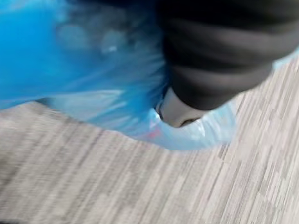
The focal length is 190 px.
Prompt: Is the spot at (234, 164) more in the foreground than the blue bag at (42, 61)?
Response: no

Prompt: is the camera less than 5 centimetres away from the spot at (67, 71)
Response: no

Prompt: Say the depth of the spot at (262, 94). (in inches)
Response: Somewhere near 41.7 inches.

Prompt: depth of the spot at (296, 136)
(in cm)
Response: Around 127.9 centimetres.

